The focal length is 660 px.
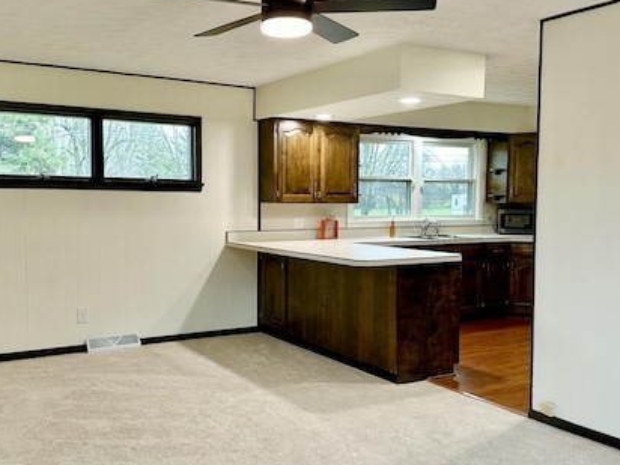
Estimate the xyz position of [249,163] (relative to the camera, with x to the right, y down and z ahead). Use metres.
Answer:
(-0.57, -0.64, 6.10)

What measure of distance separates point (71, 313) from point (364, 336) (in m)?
2.39

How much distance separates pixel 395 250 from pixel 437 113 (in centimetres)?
265

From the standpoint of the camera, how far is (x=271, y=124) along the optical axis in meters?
5.93

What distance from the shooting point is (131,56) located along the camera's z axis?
187 inches

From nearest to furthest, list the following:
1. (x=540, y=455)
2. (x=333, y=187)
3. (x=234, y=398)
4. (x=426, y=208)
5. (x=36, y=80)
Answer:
(x=540, y=455), (x=234, y=398), (x=36, y=80), (x=333, y=187), (x=426, y=208)

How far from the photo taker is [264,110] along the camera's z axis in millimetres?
5935

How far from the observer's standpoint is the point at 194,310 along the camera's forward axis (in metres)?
5.89

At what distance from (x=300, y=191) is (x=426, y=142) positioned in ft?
6.62

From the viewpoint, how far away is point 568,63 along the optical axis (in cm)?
364

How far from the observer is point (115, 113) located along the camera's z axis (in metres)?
5.37

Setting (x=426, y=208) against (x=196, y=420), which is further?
(x=426, y=208)

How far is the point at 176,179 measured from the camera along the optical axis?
575 centimetres

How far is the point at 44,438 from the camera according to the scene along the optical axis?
133 inches

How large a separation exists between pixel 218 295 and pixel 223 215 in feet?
2.41

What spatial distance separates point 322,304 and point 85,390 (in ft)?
6.27

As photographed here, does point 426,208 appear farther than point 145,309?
Yes

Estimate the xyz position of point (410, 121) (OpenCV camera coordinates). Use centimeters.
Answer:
(104, -117, 699)

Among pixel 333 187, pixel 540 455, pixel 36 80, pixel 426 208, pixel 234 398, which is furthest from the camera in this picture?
pixel 426 208

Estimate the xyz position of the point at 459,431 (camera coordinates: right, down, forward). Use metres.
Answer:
(0.82, 1.09, 3.62)

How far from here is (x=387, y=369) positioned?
4.55 metres

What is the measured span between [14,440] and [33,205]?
2.22 m

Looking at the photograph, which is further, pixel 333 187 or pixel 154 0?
pixel 333 187
